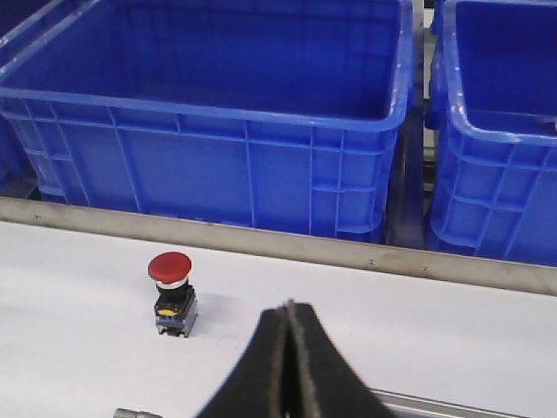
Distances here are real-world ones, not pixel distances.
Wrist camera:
The spot at (409, 236) lies at a distance from the spot at (292, 70) of about 0.35 m.
The spot at (289, 252) appears at a camera distance of 0.56 m.
In this image, the depth of the spot at (10, 20) is roughly 0.80 m.
distance from the spot at (385, 401) to the spot at (10, 20) is roughly 0.80 m
Of the spot at (409, 236) and the spot at (385, 401), the one sitting further away is the spot at (409, 236).
Relative to the camera, the spot at (155, 149) sits at a depth of 0.52 m.
The 3D distance between the spot at (155, 149) and the spot at (289, 252) comes to 0.19 m.
In this image, the depth of the spot at (414, 365) is roughly 0.45 m.
